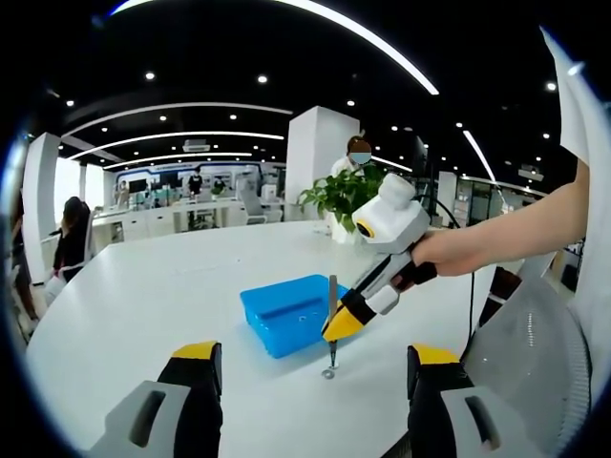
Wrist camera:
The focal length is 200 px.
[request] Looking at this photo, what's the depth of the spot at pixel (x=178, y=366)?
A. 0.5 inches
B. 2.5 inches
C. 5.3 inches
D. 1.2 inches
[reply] B
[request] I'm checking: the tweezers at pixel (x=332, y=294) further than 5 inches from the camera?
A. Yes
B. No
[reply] A
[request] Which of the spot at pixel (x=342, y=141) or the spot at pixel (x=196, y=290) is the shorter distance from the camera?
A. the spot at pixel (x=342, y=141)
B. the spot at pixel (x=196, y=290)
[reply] B
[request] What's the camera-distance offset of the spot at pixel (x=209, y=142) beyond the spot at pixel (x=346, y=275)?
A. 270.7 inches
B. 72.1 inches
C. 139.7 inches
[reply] C
